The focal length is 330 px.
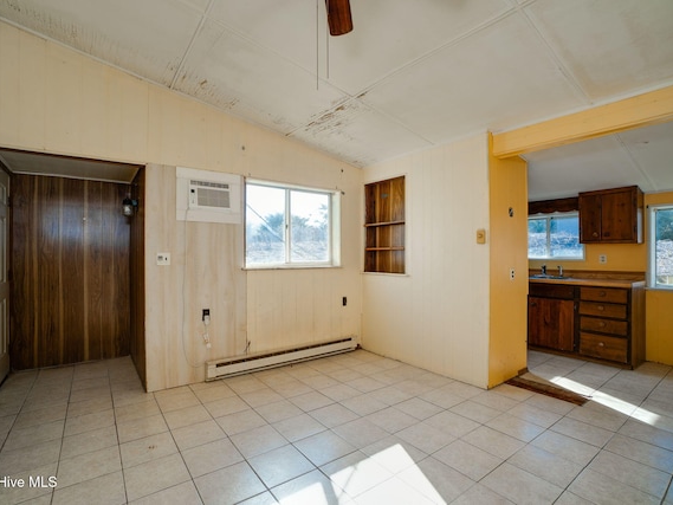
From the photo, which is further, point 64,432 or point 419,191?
point 419,191

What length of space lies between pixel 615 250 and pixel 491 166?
2.66 metres

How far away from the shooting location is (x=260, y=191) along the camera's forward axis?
3.89 meters

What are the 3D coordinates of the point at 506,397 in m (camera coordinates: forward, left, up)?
(3.08, -1.56, -1.34)

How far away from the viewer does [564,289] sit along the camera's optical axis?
4.36 m

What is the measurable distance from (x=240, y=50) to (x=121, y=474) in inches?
118

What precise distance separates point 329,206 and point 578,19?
3100 mm

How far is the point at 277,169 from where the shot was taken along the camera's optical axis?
12.8ft

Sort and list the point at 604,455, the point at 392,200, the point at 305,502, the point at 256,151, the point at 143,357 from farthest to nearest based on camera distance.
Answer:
the point at 392,200
the point at 256,151
the point at 143,357
the point at 604,455
the point at 305,502

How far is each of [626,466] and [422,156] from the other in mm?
3104

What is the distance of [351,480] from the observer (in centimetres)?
193

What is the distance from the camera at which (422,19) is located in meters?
2.08

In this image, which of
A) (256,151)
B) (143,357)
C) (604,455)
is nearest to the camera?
(604,455)

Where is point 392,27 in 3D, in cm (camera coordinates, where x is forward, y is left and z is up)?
(217, -36, 148)

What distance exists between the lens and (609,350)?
4005mm

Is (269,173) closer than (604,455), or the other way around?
(604,455)

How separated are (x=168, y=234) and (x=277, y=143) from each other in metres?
1.62

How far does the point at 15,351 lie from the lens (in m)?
3.57

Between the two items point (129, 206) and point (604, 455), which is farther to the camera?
point (129, 206)

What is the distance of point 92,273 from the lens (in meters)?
4.00

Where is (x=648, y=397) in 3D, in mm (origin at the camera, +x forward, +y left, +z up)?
(3115, -2864, -1336)

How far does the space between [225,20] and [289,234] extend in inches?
91.6

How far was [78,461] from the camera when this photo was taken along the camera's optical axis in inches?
80.7
